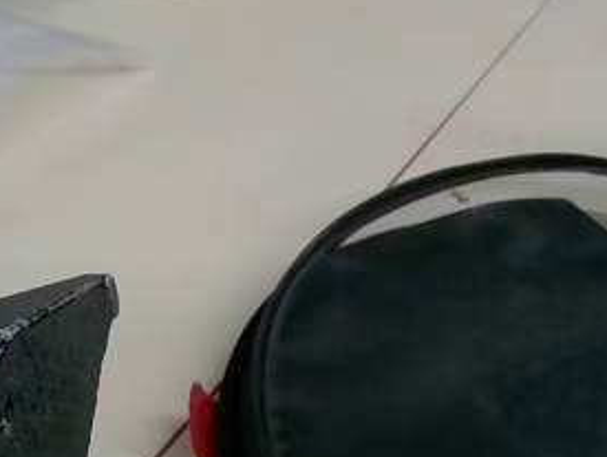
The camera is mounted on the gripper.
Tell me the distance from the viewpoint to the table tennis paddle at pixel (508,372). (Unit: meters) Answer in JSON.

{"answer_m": 0.258}

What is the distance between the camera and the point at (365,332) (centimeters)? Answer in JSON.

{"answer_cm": 27.7}

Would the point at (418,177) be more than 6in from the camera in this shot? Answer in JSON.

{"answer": true}

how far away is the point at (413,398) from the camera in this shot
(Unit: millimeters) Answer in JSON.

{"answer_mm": 254}

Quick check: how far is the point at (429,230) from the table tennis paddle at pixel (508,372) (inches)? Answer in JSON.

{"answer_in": 2.8}

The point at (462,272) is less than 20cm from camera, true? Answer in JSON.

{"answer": false}

